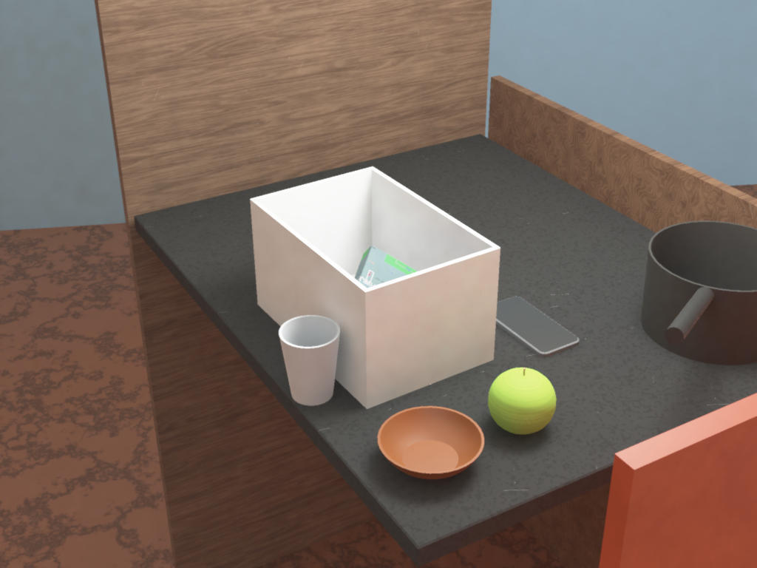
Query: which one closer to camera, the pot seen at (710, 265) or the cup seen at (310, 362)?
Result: the cup
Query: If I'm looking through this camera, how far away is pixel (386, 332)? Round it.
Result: about 1.3 meters
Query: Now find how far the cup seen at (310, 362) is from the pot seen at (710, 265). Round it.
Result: about 0.6 meters
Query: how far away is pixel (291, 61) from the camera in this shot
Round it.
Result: about 1.8 meters
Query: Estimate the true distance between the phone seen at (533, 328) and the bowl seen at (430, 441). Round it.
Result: about 0.3 meters
